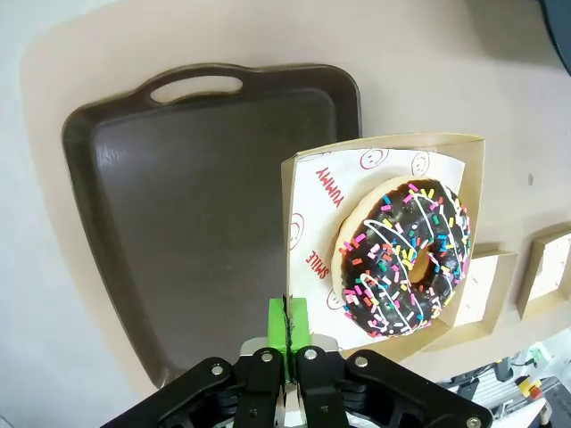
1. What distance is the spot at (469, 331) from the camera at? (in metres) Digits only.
0.411
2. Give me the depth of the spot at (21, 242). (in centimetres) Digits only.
32.8
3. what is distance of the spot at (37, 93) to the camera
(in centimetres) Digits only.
26.2
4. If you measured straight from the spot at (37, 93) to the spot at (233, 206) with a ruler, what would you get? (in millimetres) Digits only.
261
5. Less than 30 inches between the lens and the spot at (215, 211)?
Yes.
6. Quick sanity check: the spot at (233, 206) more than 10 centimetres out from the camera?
Yes.
